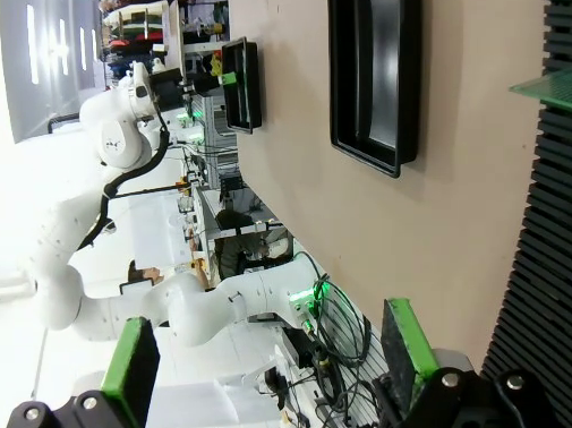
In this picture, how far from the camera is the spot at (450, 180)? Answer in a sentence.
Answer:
The camera is separated from the spot at (450, 180) by 0.332 m.
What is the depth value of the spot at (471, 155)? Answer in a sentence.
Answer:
Relative to the camera, the spot at (471, 155) sits at a depth of 0.302 m.
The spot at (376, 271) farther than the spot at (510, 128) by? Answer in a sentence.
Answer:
The depth of the spot at (376, 271) exceeds that of the spot at (510, 128) by 0.224 m.
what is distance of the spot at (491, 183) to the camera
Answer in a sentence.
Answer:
The range from the camera to the spot at (491, 183) is 0.286 m.
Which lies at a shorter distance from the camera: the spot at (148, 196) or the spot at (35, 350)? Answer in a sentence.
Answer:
Checking the spot at (148, 196) against the spot at (35, 350), the one with less depth is the spot at (148, 196).
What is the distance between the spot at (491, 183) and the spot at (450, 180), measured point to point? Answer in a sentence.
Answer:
The segment joining the spot at (491, 183) and the spot at (450, 180) has a length of 0.049 m.
